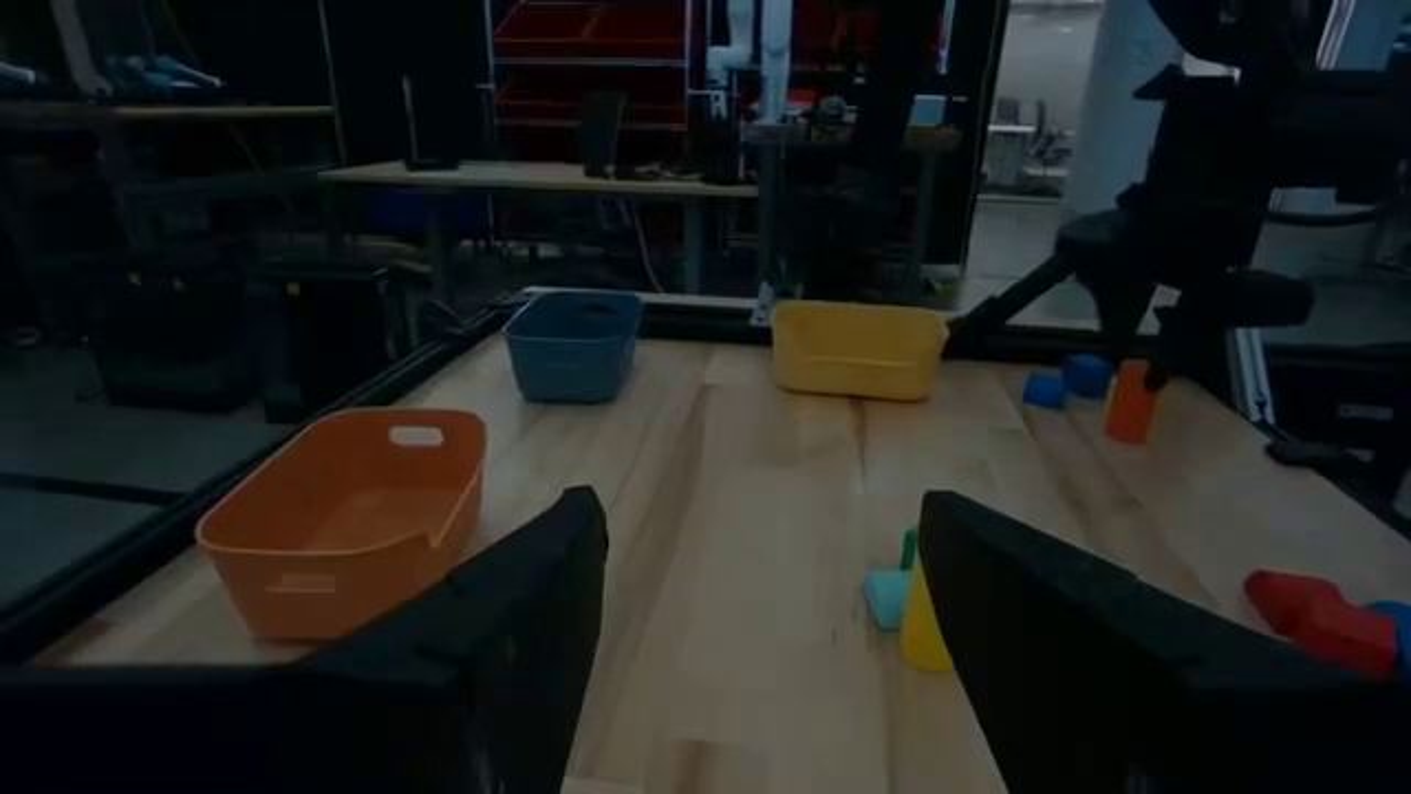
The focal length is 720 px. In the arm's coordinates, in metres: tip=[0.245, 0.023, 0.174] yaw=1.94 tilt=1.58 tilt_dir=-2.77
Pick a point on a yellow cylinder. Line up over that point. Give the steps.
Yellow cylinder: pixel (922, 647)
Where the gripper would land: below the image
Gap right in the image ~ 0.089 m
Gap up in the image ~ 0.172 m
Image right, in the arm's axes = (cos(yaw), sin(yaw)) = (cos(1.94), sin(1.94)) = (-0.361, 0.933)
Image up, in the arm's axes = (-sin(yaw), cos(yaw)) = (-0.933, -0.361)
Move = gap right * image right + gap up * image up = 0.089 * (-0.361, 0.933) + 0.172 * (-0.933, -0.361) = (-0.193, 0.021) m
Target = tip + move = (0.245, 0.023) + (-0.193, 0.021) = (0.052, 0.044) m
Length of the move = sqrt((-0.193)**2 + 0.021**2) = 0.194 m
Lined up to begin with (within 0.02 m)? 0.194 >= 0.02, so no
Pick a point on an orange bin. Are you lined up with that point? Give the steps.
Orange bin: pixel (340, 528)
Where the gripper would land: below the image
Gap right in the image ~ -0.223 m
Gap up in the image ~ 0.267 m
Image right, in the arm's axes = (cos(yaw), sin(yaw)) = (cos(1.94), sin(1.94)) = (-0.361, 0.933)
Image up, in the arm's axes = (-sin(yaw), cos(yaw)) = (-0.933, -0.361)
Move = gap right * image right + gap up * image up = -0.223 * (-0.361, 0.933) + 0.267 * (-0.933, -0.361) = (-0.169, -0.304) m
Target = tip + move = (0.245, 0.023) + (-0.169, -0.304) = (0.076, -0.281) m
Length of the move = sqrt((-0.169)**2 + (-0.304)**2) = 0.348 m
Lined up (within 0.02 m)? 0.348 >= 0.02, so no
